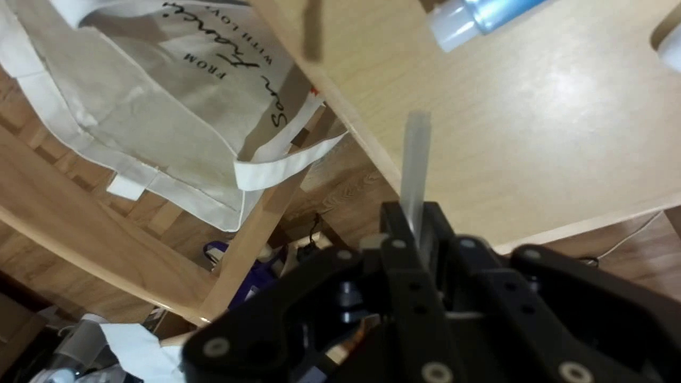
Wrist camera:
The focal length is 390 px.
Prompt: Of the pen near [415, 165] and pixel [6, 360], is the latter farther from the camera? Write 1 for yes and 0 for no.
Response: 1

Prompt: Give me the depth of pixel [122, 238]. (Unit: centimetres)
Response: It's about 43.8 cm away.

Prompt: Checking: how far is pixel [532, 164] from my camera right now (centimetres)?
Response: I'd say 35.2 cm.

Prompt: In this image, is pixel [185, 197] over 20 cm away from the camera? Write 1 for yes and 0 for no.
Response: 1

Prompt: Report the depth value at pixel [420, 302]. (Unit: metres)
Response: Close to 0.093 m.

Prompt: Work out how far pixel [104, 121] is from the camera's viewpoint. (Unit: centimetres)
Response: The camera is 46.2 cm from pixel [104, 121].

